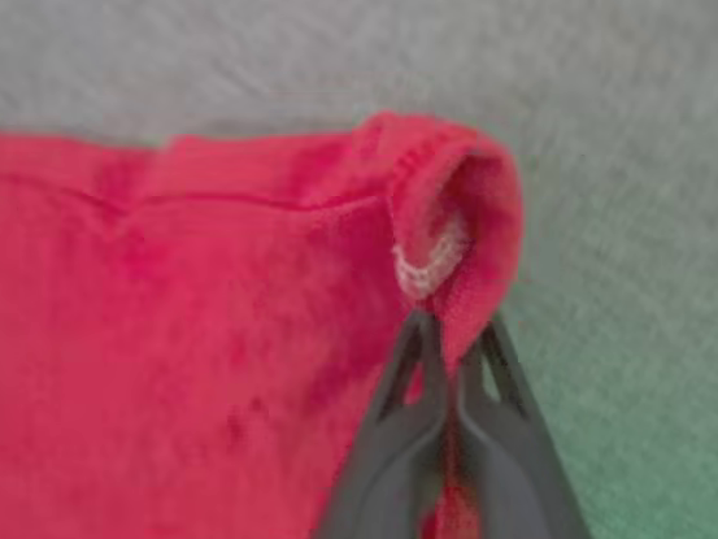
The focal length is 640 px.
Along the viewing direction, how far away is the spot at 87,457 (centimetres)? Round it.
13
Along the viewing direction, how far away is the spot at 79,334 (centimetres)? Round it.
13
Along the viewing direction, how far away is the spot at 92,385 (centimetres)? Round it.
13
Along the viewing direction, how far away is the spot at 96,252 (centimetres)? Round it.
13
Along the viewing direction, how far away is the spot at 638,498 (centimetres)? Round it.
11
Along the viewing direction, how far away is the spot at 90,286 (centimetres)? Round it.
13
